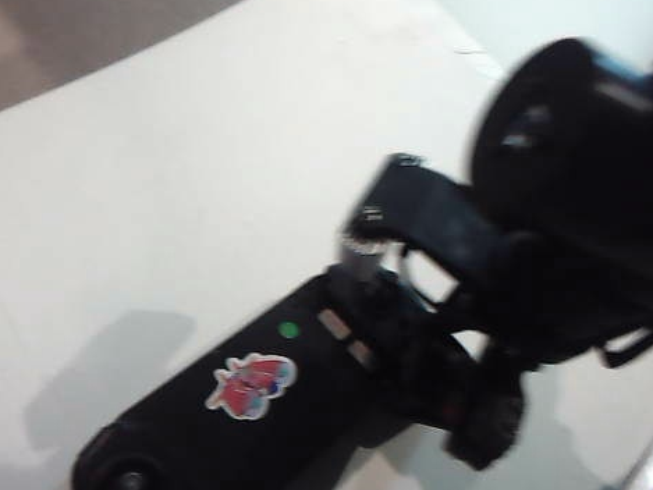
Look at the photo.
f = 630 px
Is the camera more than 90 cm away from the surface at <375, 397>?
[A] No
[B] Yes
A
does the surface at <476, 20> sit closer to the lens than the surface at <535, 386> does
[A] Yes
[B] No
B
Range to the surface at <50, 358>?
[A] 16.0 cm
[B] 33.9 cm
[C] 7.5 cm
B
